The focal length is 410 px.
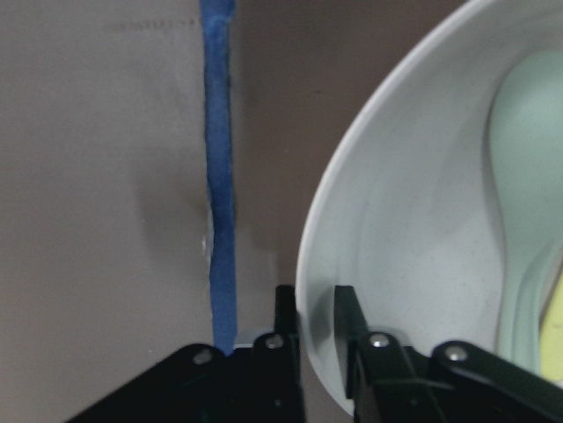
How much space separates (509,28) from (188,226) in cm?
11.6

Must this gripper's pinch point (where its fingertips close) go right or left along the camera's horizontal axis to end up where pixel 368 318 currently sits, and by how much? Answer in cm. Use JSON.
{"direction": "right", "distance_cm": 1.9}

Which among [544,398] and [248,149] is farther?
[248,149]

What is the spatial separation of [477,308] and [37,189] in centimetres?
16.5

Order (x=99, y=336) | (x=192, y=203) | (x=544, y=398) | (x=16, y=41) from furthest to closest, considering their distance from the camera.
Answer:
(x=99, y=336) > (x=192, y=203) > (x=16, y=41) > (x=544, y=398)

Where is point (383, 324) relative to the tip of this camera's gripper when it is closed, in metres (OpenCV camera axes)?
(0.025, 0.006, 0.000)

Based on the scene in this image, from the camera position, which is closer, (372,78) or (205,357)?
(205,357)

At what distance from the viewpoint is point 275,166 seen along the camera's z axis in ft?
0.45

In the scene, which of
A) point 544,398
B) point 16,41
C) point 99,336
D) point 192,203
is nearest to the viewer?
point 544,398

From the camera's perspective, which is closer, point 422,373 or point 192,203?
point 422,373

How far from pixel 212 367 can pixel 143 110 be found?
0.254 feet

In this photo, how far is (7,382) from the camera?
6.60 inches

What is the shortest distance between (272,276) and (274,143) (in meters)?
0.05

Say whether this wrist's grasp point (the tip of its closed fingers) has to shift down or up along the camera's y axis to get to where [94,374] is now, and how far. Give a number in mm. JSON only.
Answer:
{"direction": "down", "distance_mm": 30}

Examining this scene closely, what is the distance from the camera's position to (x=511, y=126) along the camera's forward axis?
129 millimetres

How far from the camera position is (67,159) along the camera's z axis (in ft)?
0.42

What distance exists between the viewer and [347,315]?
130 millimetres

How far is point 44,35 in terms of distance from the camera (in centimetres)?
11.3

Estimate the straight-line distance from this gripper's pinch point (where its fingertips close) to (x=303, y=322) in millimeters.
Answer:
26

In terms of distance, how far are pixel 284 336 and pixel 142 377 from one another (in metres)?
0.04

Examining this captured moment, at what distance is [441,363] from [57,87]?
0.13 metres

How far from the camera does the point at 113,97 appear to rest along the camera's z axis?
0.12m

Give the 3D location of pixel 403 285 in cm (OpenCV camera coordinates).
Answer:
(4.3, 2.8, 15.4)

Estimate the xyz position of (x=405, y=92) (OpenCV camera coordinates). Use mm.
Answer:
(34, -34, 119)

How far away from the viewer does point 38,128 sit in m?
0.12

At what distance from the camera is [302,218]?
149mm

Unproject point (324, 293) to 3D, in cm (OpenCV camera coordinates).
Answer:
(1.2, 2.8, 14.1)
